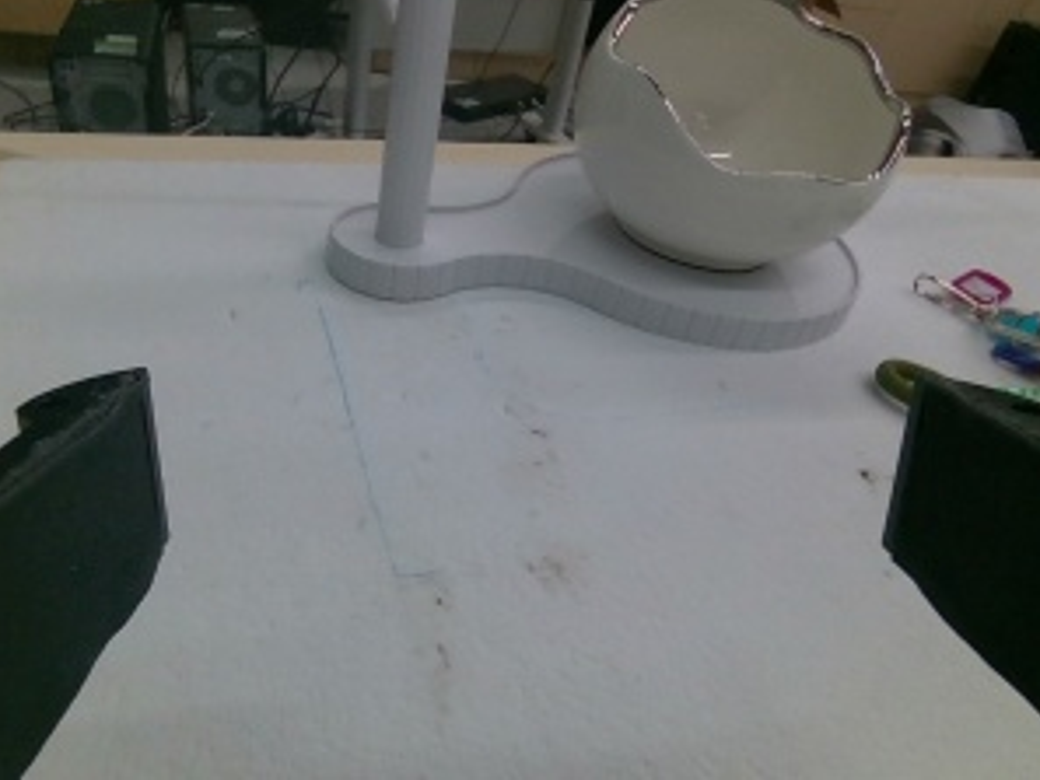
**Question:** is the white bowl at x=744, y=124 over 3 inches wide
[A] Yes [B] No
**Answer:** [A] Yes

